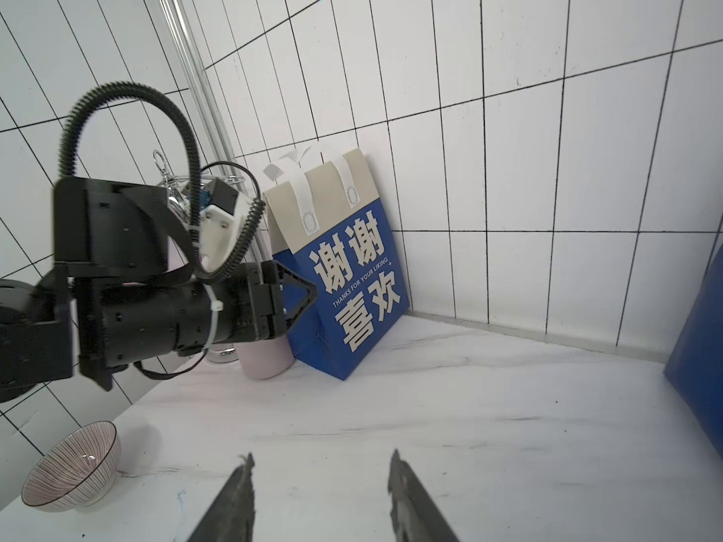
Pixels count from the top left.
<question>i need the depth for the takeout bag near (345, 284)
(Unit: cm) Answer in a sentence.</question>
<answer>The takeout bag near (345, 284) is at a depth of 47.5 centimeters.</answer>
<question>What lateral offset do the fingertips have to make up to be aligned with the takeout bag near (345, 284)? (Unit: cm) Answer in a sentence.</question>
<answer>Taken left-right from the claw, the takeout bag near (345, 284) is located 3.4 centimeters to the right.</answer>
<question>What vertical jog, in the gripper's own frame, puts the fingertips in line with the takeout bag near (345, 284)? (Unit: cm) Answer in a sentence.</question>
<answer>The up/down move of the end effector in its own frame that lines it up with the takeout bag near (345, 284) is 11.3 centimeters down.</answer>
